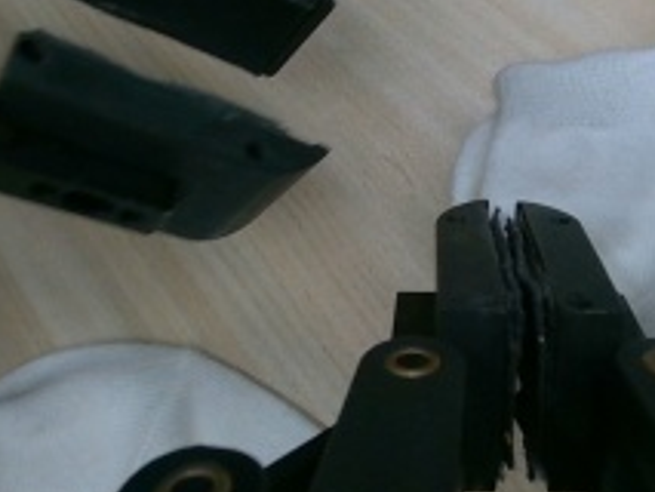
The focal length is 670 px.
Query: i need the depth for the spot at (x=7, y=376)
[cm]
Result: About 13.9 centimeters.
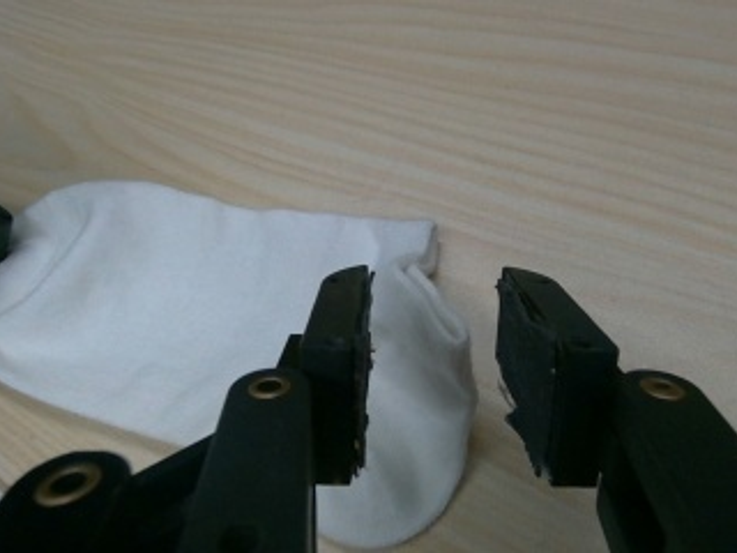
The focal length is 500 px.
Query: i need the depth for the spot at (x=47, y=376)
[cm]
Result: About 16.1 centimeters.
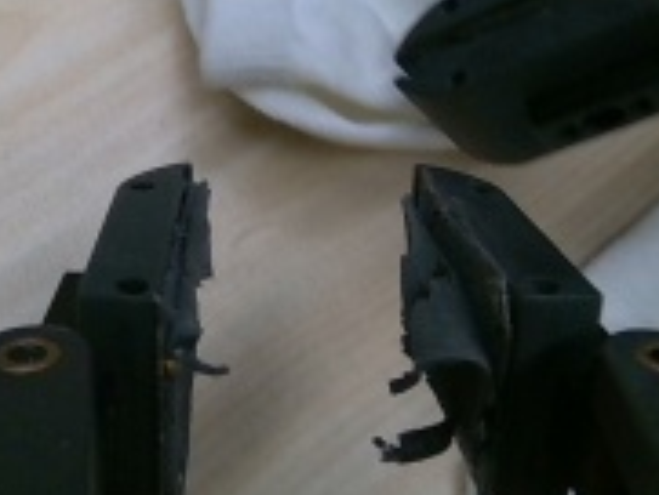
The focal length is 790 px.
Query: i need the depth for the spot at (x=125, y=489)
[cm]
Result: About 7.4 centimeters.
